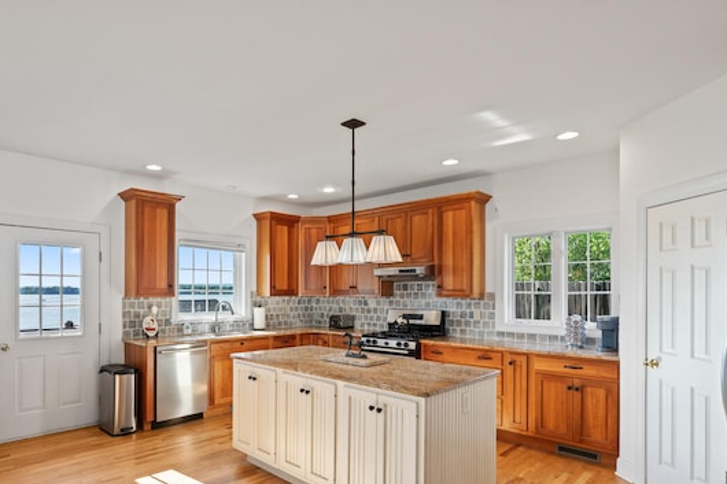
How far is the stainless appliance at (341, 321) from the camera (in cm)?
630.1
